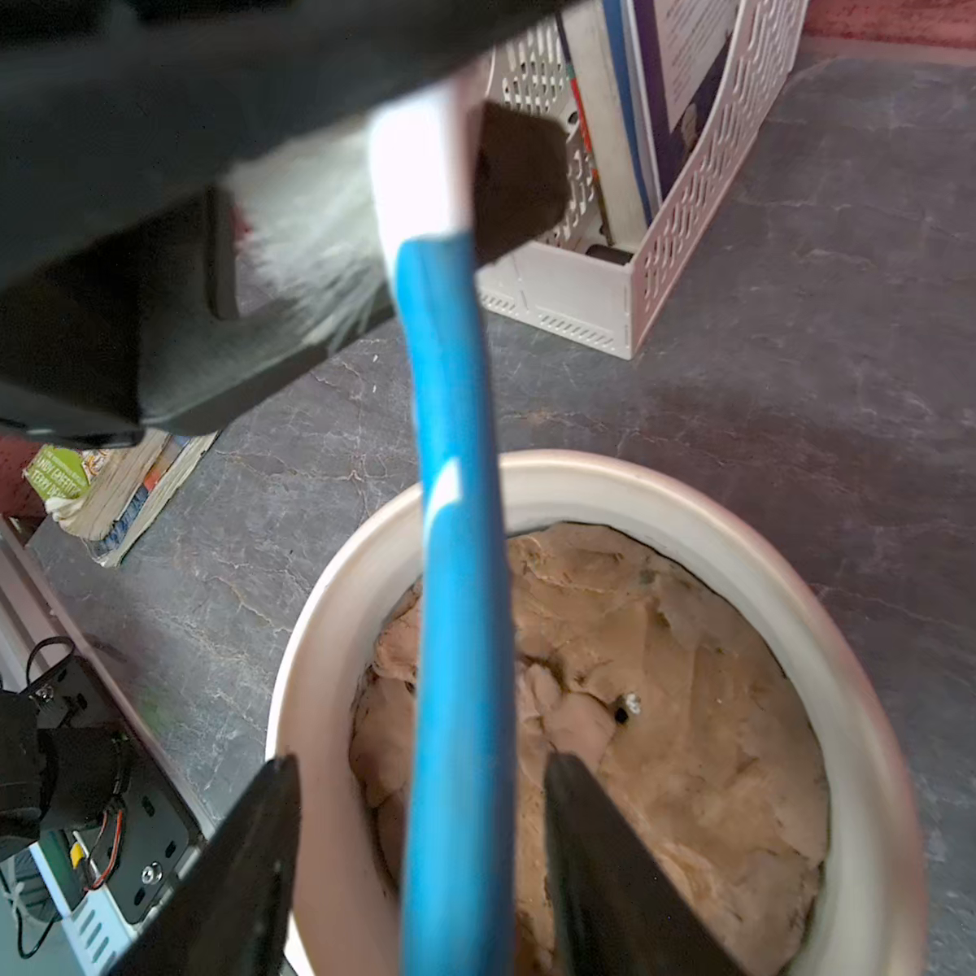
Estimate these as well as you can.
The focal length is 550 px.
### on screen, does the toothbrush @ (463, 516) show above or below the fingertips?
above

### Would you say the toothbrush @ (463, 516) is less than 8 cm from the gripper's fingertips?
yes

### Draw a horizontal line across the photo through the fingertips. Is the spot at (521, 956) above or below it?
below

